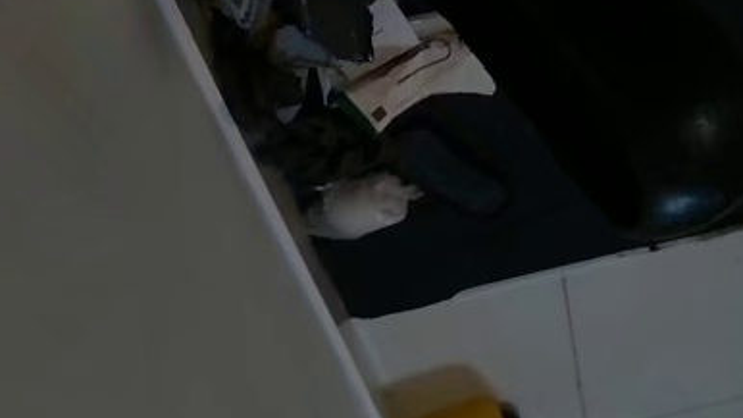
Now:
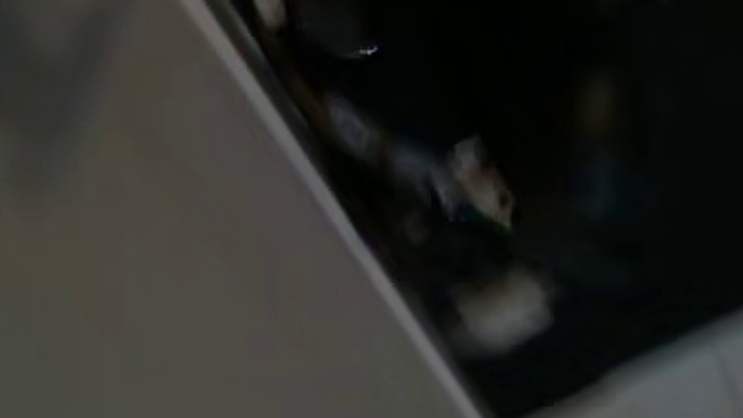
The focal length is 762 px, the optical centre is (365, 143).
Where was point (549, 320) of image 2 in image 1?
[402, 215]
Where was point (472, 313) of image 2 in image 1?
[330, 196]
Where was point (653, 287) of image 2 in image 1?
[511, 210]
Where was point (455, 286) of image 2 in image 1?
[317, 169]
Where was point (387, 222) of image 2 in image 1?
[255, 93]
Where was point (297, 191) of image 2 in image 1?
[158, 44]
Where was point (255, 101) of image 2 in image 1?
out of view
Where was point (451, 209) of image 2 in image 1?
[325, 94]
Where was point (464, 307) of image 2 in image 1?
[324, 189]
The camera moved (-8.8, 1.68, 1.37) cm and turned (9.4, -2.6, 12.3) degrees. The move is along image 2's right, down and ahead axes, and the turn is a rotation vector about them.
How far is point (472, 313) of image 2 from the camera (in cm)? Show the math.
Same point in image 1: (330, 196)
Lens distortion: small
With the camera's turn undone = (330, 196) rotated by (-9.4, 2.6, -12.3) degrees = (390, 326)
Shift in x = 390 - 472 = -82 px
Pixels from centre = 390 - 365 = 25 px
Depth = (focal length · move right - pixels from centre · move ahead) / shift = (762 · (-8.8) - 25 · 1.37) / (-82) = (-6705.6 - 34.25) / (-82) = -6739.85 / (-82) = 82.2 cm
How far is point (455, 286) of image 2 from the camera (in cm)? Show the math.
Same point in image 1: (317, 169)
Lens distortion: small
With the camera's turn undone = (317, 169) rotated by (-9.4, 2.6, -12.3) degrees = (371, 301)
Shift in x = 371 - 455 = -84 px
Pixels from centre = 371 - 365 = 6 px
Depth = (focal length · move right - pixels from centre · move ahead) / shift = (762 · (-8.8) - 6 · 1.37) / (-84) = (-6705.6 - 8.22) / (-84) = -6713.82 / (-84) = 79.9 cm
